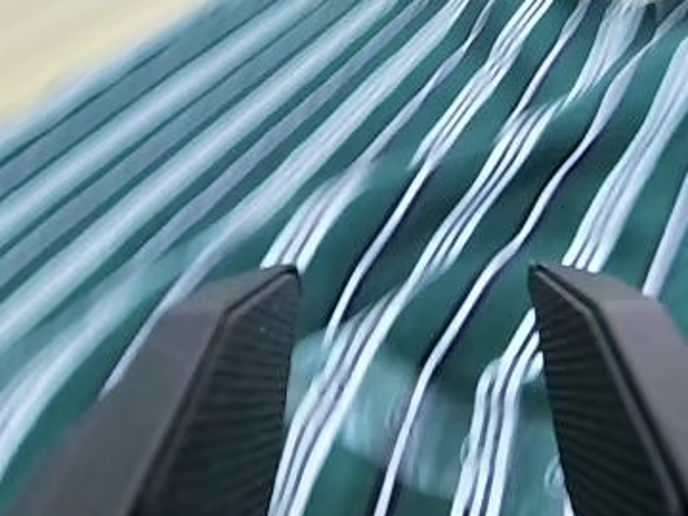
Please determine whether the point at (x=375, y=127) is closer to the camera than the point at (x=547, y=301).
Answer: no
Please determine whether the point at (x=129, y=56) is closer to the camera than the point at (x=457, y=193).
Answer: no
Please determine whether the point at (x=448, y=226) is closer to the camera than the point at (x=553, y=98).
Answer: yes
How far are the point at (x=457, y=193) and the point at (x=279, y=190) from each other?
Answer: 64 millimeters
